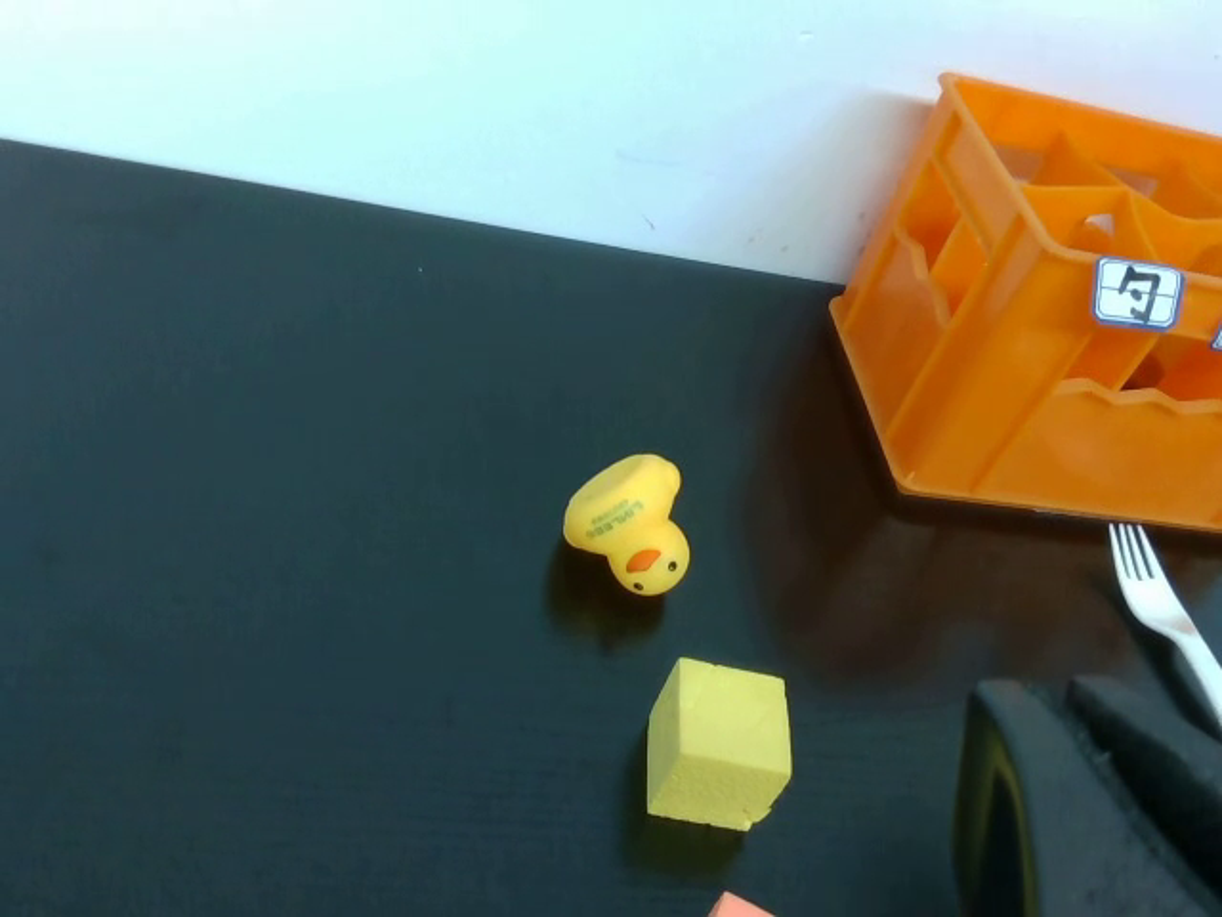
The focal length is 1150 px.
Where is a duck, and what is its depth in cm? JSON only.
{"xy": [617, 516], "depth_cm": 42.3}
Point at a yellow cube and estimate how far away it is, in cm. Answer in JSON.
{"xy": [718, 721], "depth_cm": 36.5}
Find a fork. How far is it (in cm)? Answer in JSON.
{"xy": [1152, 600], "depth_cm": 52.1}
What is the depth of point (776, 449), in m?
0.535
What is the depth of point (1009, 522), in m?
0.540
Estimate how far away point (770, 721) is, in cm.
37.0
